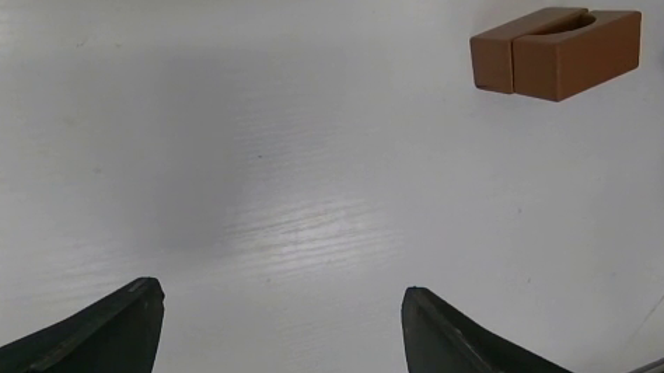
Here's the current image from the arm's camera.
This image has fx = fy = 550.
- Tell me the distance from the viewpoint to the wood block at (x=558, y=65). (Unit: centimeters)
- The wood block at (x=558, y=65) has a depth from the camera of 26.7cm.
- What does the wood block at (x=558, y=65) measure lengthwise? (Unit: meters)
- The longest measurement of the wood block at (x=558, y=65) is around 0.066m.
